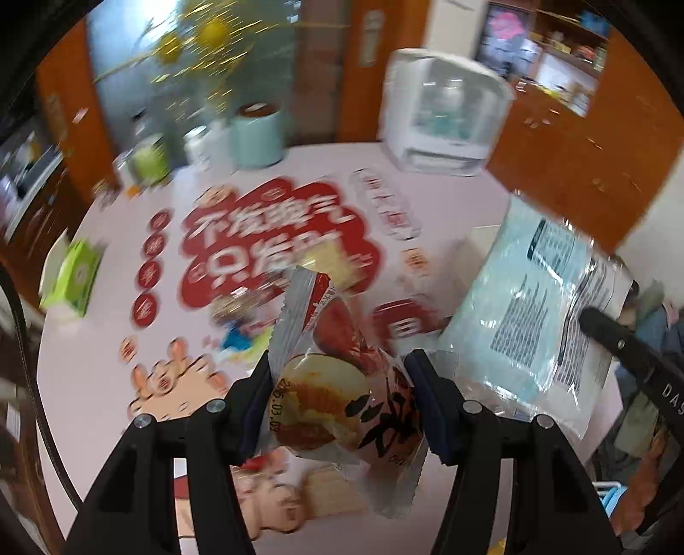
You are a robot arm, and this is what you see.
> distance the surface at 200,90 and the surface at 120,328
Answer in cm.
Best guess: 51.9 cm.
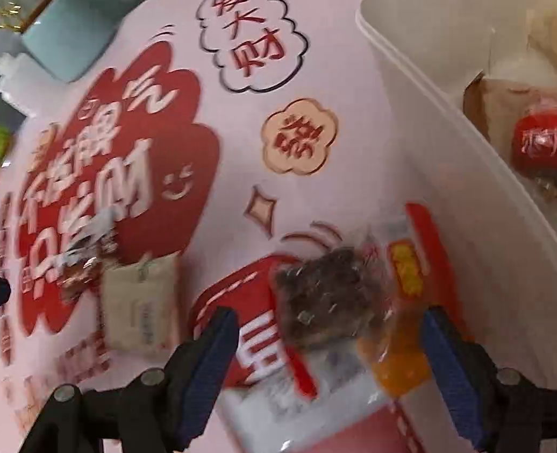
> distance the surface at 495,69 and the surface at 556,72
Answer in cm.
Best guess: 4.6 cm.
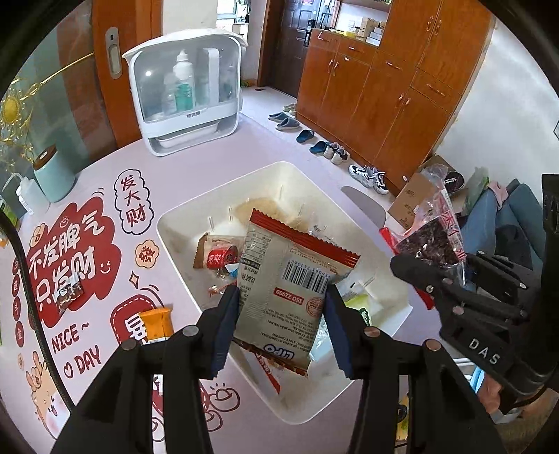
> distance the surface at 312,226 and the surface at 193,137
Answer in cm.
Best guess: 37.7 cm.
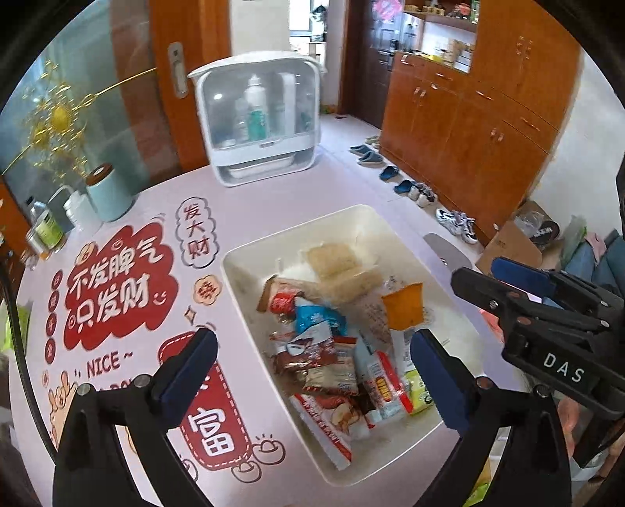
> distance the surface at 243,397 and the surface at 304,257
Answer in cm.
Best guess: 23.0 cm.
